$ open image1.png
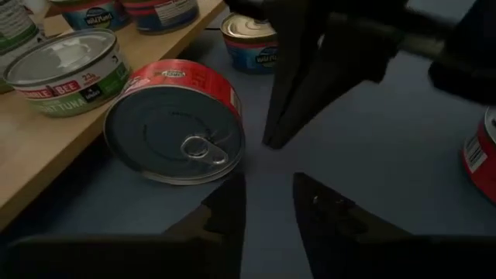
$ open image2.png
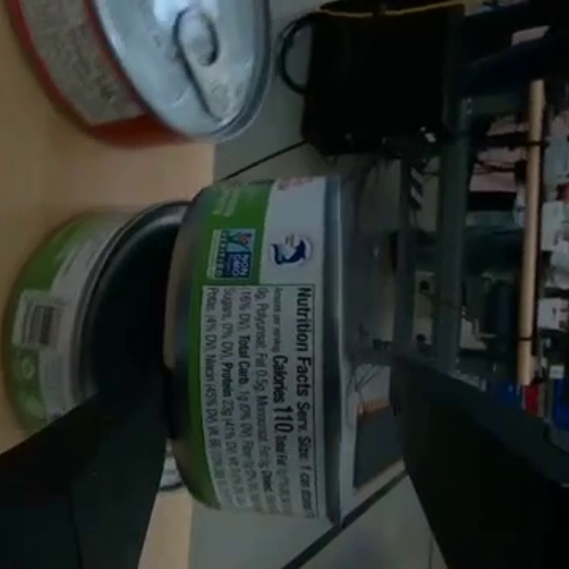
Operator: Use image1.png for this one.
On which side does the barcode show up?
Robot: right
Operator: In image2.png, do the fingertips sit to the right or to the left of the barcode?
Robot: right
